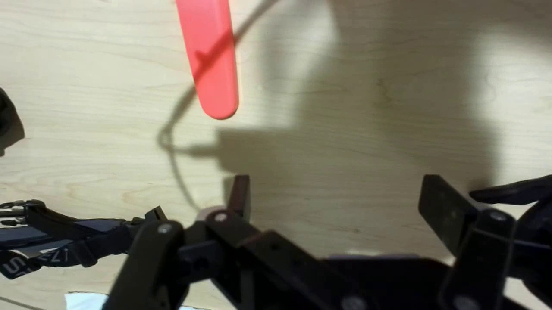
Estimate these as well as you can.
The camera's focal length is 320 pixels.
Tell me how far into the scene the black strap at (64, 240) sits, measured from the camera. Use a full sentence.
From the lens, the black strap at (64, 240) is about 0.366 metres away.
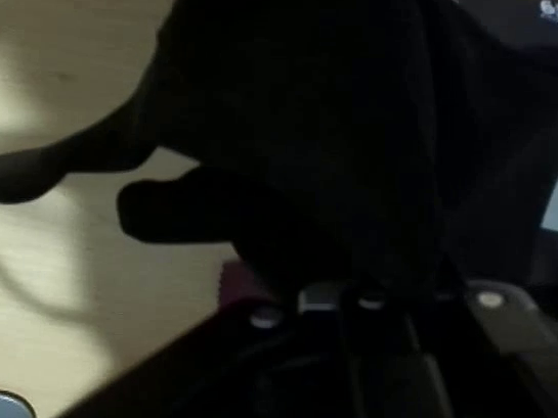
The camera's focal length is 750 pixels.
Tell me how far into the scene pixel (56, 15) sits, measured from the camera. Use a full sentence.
From the lens, pixel (56, 15) is about 0.297 metres away.
